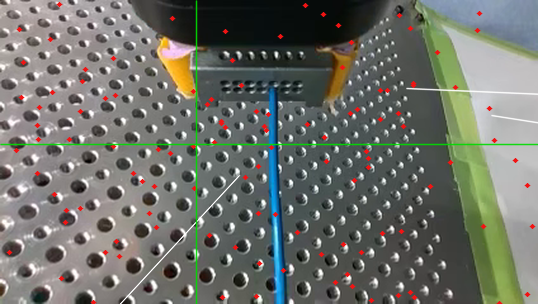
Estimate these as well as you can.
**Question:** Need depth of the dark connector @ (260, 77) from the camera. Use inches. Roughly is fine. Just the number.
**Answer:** 4

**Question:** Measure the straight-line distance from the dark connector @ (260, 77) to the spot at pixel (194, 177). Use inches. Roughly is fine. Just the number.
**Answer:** 6

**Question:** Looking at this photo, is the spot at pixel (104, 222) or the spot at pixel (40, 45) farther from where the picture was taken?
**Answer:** spot at pixel (40, 45)

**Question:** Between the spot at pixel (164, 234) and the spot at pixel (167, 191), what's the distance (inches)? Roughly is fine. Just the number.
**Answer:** 1

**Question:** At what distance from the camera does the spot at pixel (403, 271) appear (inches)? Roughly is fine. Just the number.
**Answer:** 10

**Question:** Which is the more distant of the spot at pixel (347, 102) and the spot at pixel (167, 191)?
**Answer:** spot at pixel (347, 102)

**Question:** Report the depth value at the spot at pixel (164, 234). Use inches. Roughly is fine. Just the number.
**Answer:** 9

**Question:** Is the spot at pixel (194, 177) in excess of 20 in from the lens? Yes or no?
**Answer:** No.

